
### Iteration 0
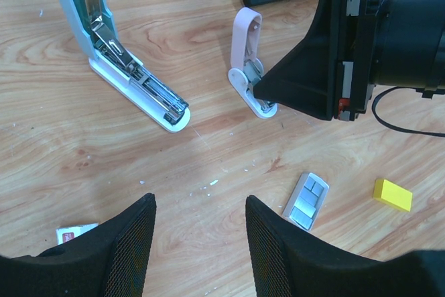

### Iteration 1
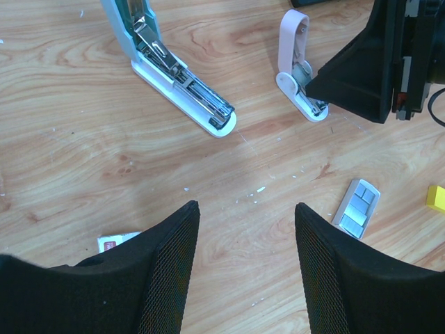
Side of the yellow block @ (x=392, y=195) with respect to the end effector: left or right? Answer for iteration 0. Should be right.
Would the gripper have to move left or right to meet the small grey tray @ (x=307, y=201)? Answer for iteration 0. Right, as far as I can tell.
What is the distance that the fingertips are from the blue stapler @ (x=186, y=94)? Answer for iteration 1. I estimate 5.5 inches.
